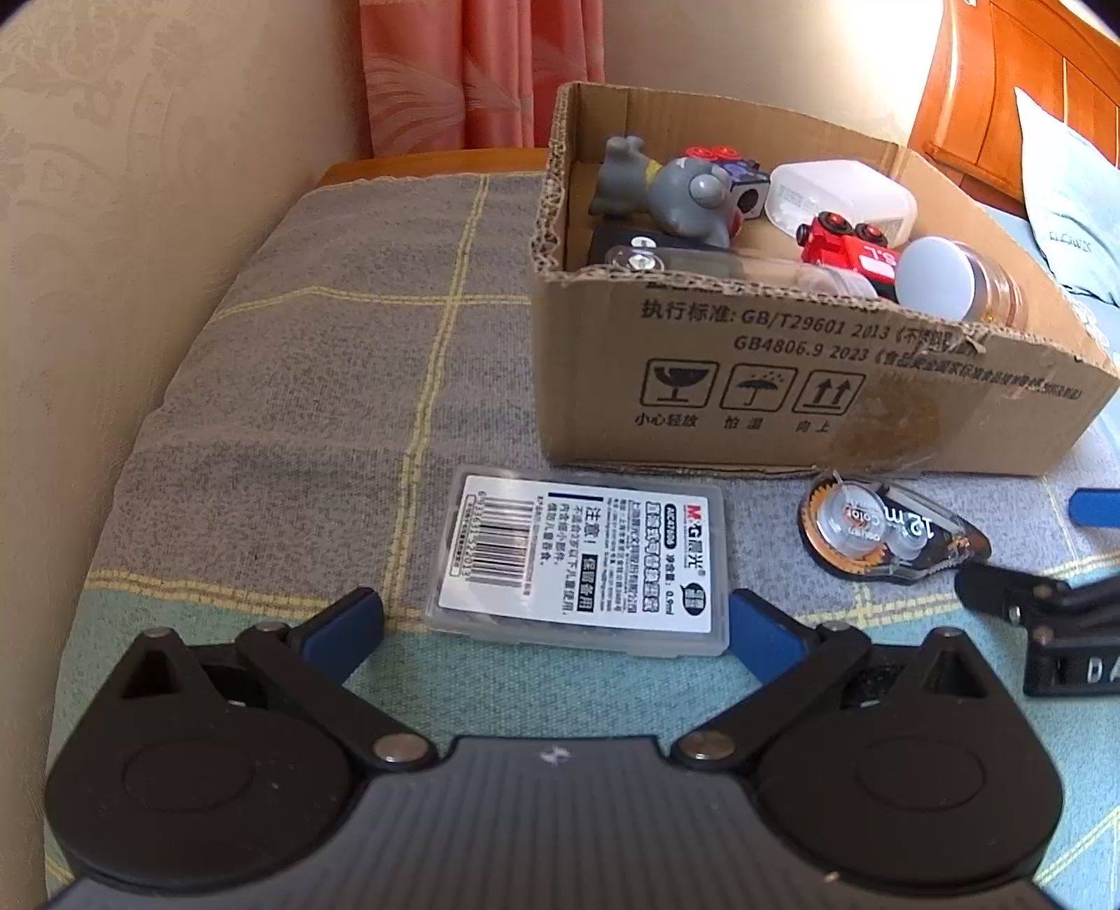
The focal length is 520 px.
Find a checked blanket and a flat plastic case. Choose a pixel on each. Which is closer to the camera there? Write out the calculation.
Checked blanket: at (295, 393), depth ≈ 19.3 cm
Flat plastic case: at (585, 561), depth ≈ 15.2 cm
Comparison: 15.2 < 19.3
Answer: flat plastic case
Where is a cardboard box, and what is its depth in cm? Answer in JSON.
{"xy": [806, 393], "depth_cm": 14.1}
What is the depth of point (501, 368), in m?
0.206
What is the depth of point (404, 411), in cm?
19.3
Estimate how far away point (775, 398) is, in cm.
14.4
